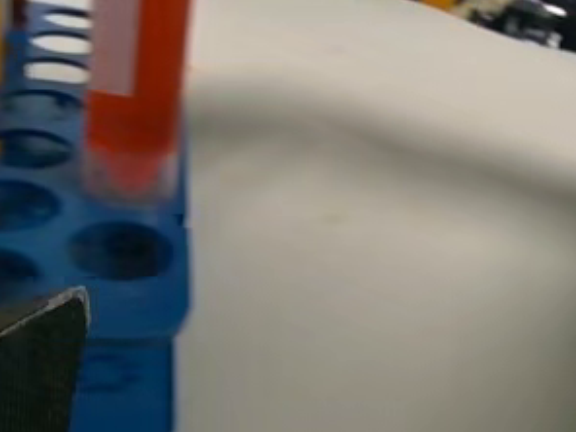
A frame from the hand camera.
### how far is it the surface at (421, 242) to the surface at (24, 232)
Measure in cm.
17.8 centimetres

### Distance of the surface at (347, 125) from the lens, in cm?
41.9 centimetres

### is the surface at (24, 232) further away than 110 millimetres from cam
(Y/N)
Y

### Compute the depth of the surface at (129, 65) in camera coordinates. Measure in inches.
8.1 inches

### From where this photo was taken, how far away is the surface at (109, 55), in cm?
20.3 centimetres

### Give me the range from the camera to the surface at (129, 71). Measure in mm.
205 millimetres

